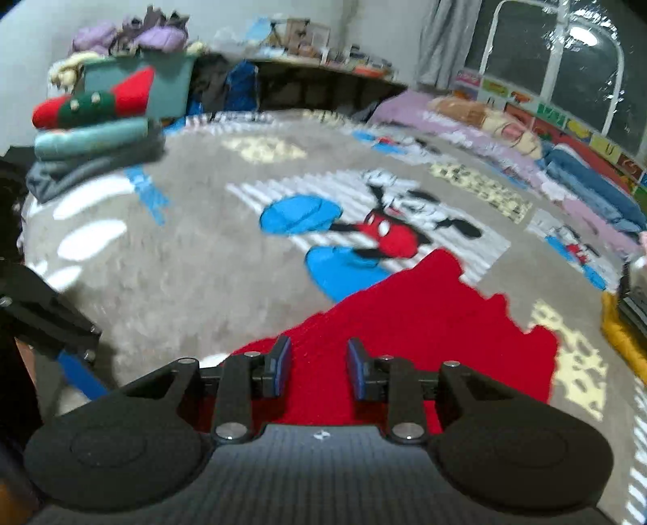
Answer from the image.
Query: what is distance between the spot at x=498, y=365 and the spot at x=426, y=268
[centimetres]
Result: 11.4
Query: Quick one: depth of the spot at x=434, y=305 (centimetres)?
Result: 24.1
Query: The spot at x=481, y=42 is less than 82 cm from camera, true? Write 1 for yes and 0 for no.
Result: 0
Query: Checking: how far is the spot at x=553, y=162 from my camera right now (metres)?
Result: 0.864
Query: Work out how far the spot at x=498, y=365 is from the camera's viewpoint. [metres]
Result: 0.200
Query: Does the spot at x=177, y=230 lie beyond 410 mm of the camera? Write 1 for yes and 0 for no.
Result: 0
